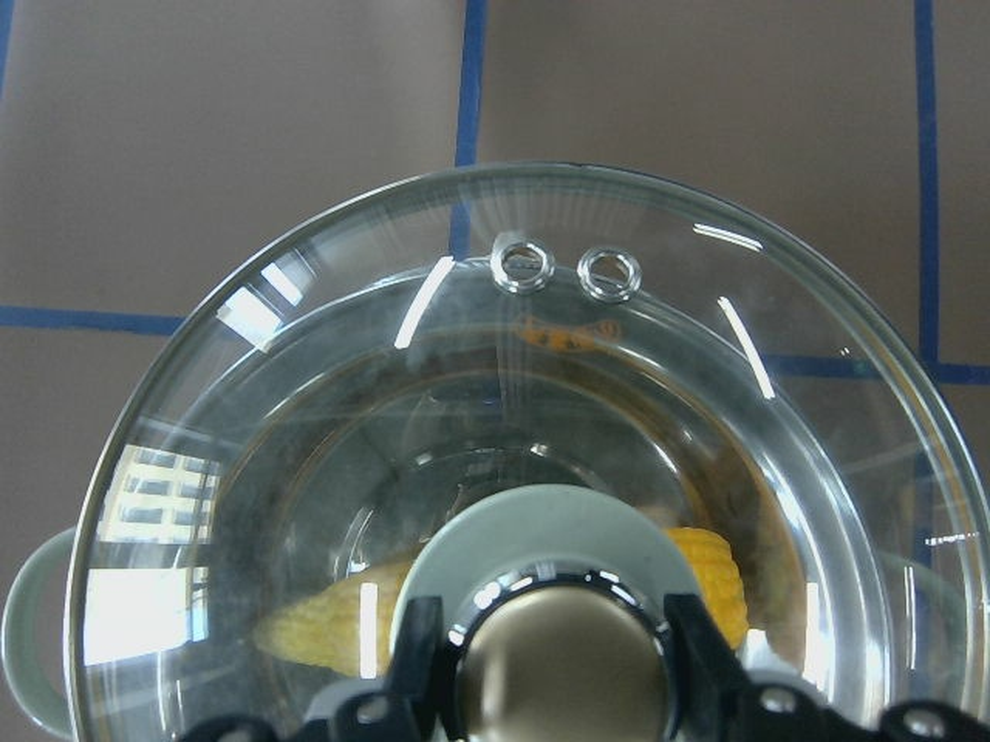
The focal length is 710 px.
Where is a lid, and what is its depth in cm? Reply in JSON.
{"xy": [472, 333], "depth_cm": 21.7}
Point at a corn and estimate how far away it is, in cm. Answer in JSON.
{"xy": [703, 547], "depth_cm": 23.1}
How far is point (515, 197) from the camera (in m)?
0.21
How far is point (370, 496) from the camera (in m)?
0.23
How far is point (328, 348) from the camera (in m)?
0.21
